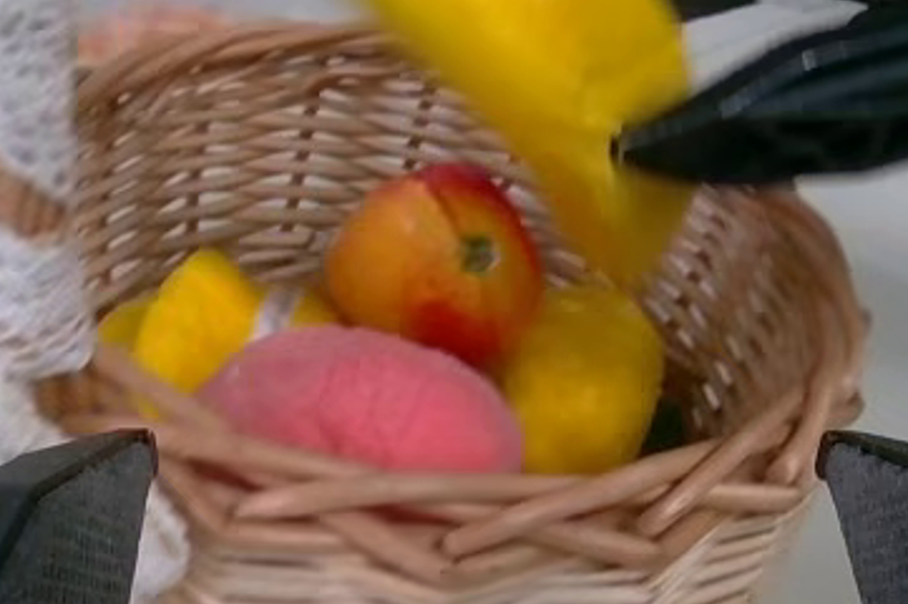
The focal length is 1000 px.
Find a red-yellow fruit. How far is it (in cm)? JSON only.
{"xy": [441, 252], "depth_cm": 22.8}
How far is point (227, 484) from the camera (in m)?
0.152
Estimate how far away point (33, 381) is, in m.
0.151
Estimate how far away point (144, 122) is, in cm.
25.9
